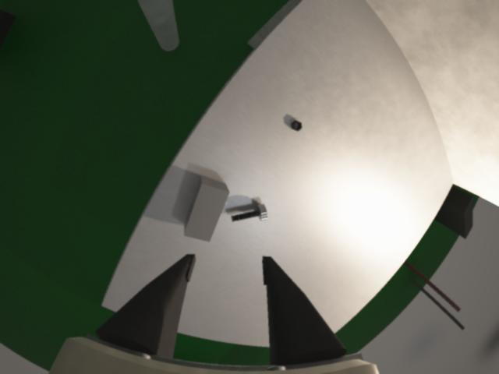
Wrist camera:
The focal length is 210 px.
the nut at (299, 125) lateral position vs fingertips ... Right 9.4 centimetres.
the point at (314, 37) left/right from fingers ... Right 12.3 centimetres.
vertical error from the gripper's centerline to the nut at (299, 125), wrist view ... Up 3.5 centimetres.
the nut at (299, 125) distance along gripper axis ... 27.9 centimetres.
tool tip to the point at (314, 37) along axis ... 29.4 centimetres.
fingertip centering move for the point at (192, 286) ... Left 11.1 centimetres / down 28.5 centimetres.
